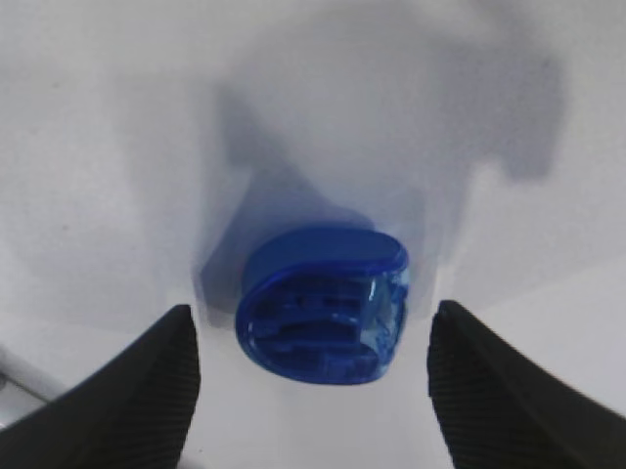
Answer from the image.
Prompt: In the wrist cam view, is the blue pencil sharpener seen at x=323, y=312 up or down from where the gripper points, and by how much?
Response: Up: 9 millimetres.

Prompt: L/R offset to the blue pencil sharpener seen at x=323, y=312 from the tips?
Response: Right: 3 millimetres.

